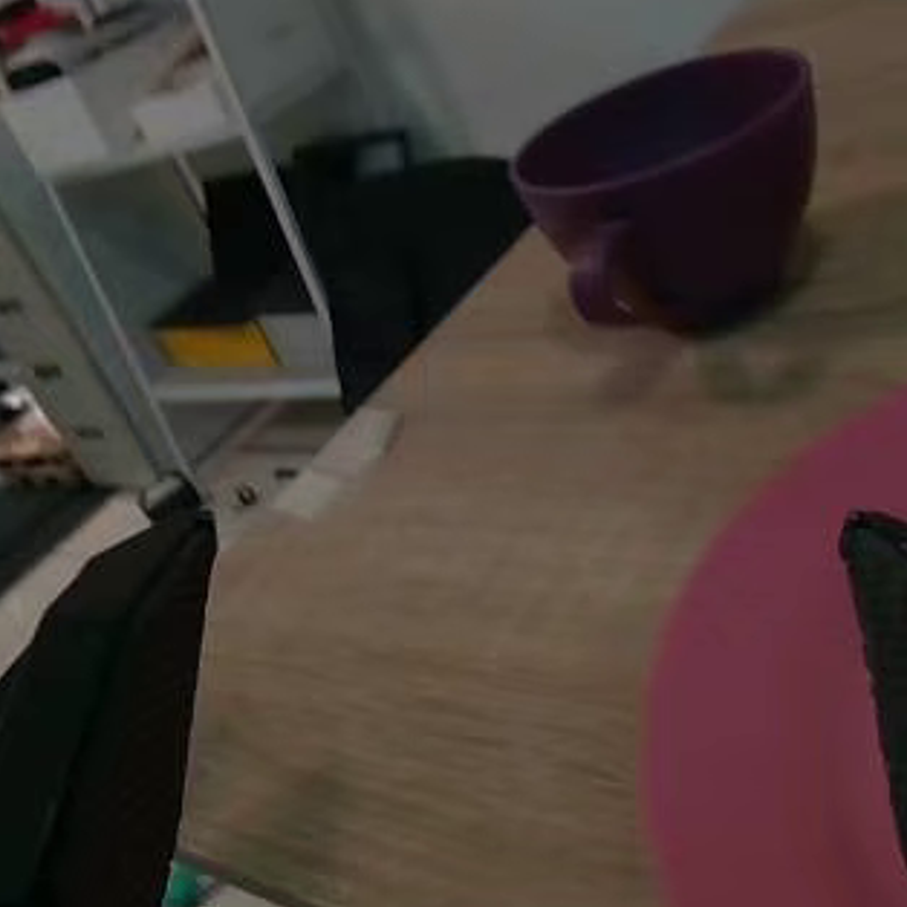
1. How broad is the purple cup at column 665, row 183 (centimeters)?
7.4 cm
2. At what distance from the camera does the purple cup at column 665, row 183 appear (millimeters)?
310 mm
